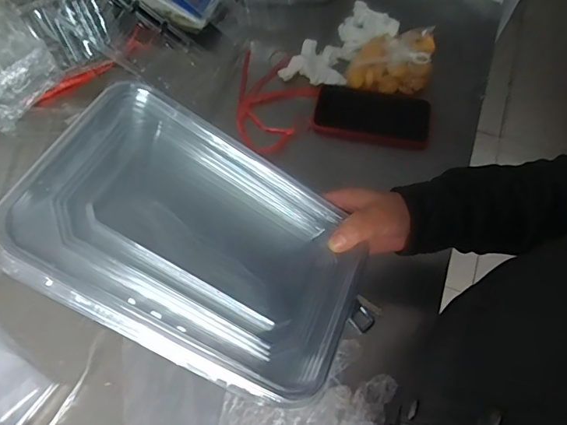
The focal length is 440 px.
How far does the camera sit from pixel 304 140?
60.8cm

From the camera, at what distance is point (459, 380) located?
46.3 centimetres

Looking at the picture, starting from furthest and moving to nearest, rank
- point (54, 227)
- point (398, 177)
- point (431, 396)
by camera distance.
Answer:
point (398, 177) → point (431, 396) → point (54, 227)

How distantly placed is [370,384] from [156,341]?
26.9 cm

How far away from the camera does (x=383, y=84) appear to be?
0.605 metres

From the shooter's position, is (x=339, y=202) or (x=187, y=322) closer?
(x=187, y=322)

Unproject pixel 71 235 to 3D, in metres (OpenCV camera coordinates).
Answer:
(-0.132, 0.014, 0.279)

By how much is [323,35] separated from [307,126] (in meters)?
0.241

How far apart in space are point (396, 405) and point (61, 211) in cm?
37.9

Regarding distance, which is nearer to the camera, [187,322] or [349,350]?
[187,322]

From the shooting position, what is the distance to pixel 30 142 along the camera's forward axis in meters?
0.605

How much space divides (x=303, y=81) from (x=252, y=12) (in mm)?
129

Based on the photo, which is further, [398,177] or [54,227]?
[398,177]

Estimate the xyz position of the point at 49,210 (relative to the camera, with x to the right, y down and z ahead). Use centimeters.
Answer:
(-14.6, -0.1, 28.0)

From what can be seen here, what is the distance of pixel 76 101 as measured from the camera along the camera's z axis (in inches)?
25.12

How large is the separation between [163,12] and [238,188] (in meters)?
0.425

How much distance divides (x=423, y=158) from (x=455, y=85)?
0.117 meters

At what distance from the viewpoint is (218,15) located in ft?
2.067

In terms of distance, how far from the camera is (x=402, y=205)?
1.227ft

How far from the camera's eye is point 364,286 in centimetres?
57.8

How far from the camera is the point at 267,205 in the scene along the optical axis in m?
0.359

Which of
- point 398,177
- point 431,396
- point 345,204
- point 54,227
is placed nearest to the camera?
point 54,227

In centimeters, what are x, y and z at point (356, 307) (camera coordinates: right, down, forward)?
(8.5, 11.0, 50.8)
